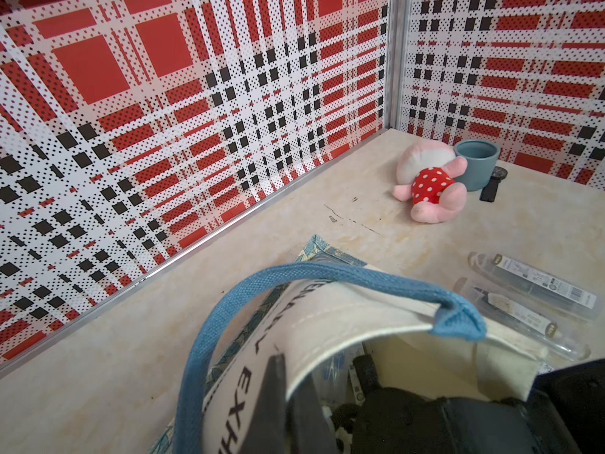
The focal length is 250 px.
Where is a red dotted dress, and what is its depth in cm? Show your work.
Position in the image: (431, 182)
Edges: (415, 177), (439, 195)
Span in the image = √((439 − 415)² + (195 − 177)²) = 30 px
Actual span ≈ 5.5 cm
Distance = focal length × actual span / span in the image = 250 × 5.5 / 30 = 45.8 cm
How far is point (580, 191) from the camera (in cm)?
47.9
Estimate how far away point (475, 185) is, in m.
0.51
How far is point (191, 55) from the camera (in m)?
0.45
